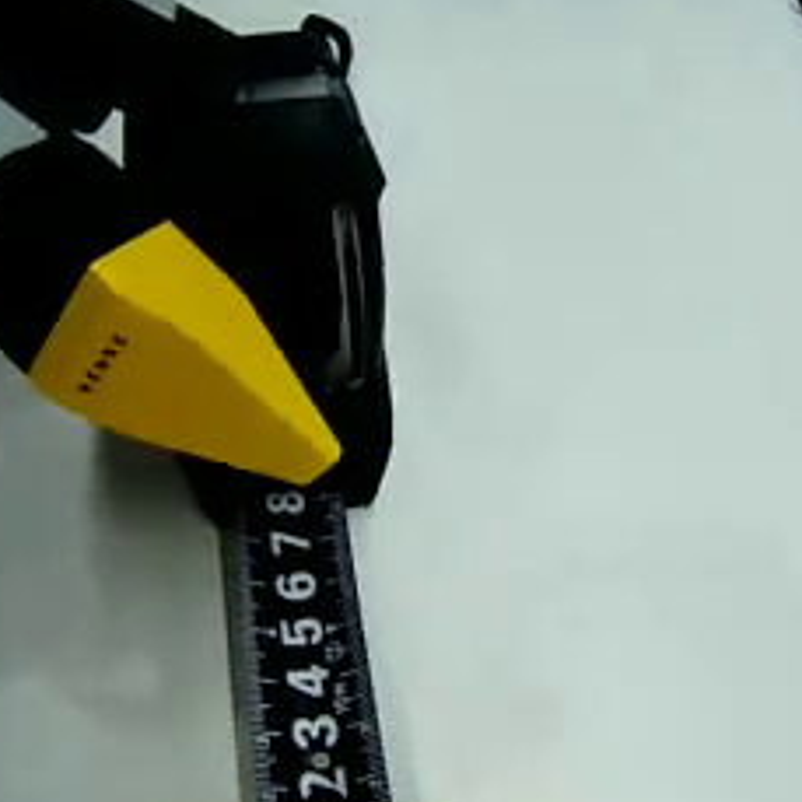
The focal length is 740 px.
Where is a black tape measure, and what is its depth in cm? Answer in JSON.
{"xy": [320, 786], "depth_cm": 11.8}
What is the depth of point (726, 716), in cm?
13.0
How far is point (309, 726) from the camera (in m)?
0.12
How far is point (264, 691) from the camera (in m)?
0.13
